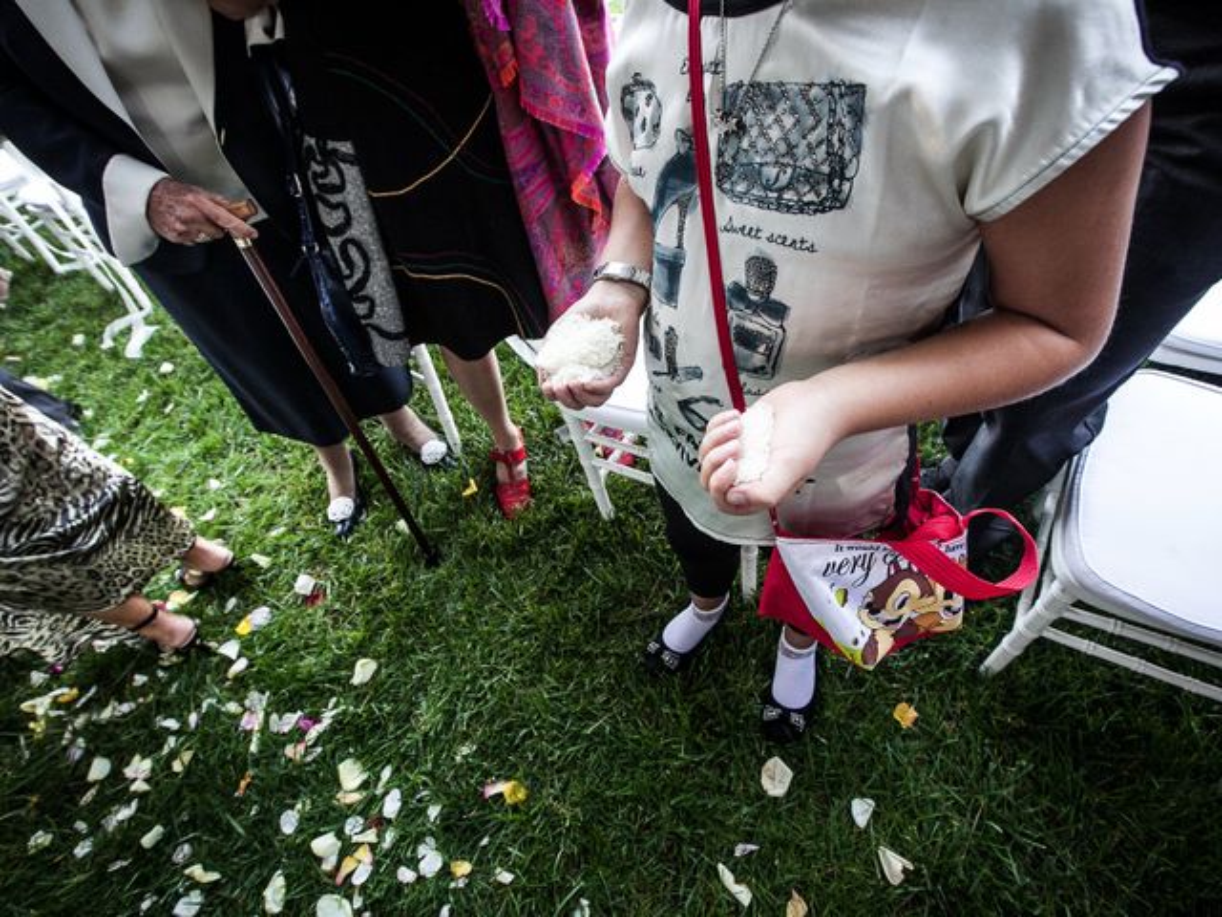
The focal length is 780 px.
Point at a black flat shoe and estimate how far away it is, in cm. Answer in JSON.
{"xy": [348, 505], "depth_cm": 173.2}
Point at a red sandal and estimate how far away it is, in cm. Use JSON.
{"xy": [512, 488], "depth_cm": 168.1}
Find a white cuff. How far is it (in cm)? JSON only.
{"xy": [130, 207], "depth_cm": 102.0}
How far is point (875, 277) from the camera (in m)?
0.658
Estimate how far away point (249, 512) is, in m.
1.823
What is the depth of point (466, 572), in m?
1.593
